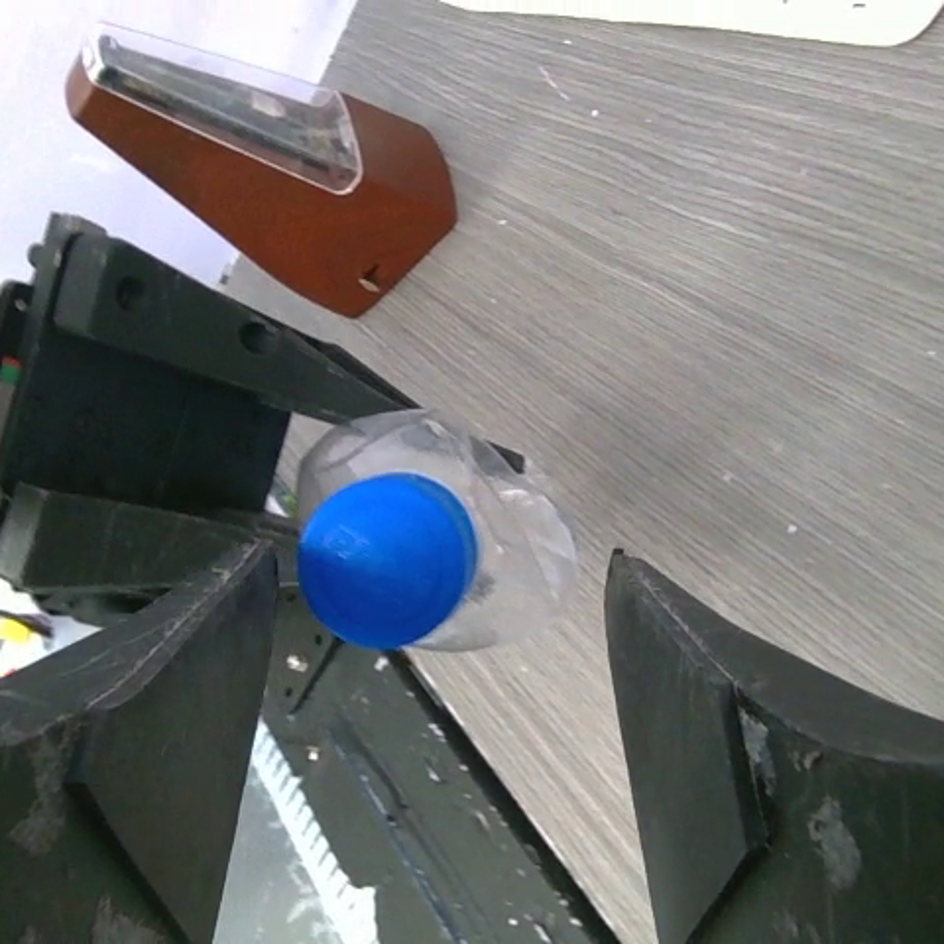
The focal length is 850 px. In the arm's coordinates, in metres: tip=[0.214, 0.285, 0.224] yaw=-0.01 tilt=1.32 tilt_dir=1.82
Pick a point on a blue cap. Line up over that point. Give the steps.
Blue cap: at (388, 545)
Going straight down, the gripper lands at: (435, 570)
Offset right in the image ≈ -0.002 m
Offset up in the image ≈ 0.003 m
Image right, in the arm's axes = (cos(yaw), sin(yaw)) = (cos(-0.01), sin(-0.01)) = (1.000, -0.010)
Image up, in the arm's axes = (-sin(yaw), cos(yaw)) = (0.010, 1.000)
Move = offset right × image right + offset up × image up = -0.002 × (1.000, -0.010) + 0.003 × (0.010, 1.000) = (-0.002, 0.003) m
Goal = tip + move = (0.214, 0.285) + (-0.002, 0.003) = (0.212, 0.288) m
Distance to move = √((-0.002)² + 0.003²) = 0.004 m
Lined up before the move (within 0.02 m)? 0.004 < 0.02, so yes
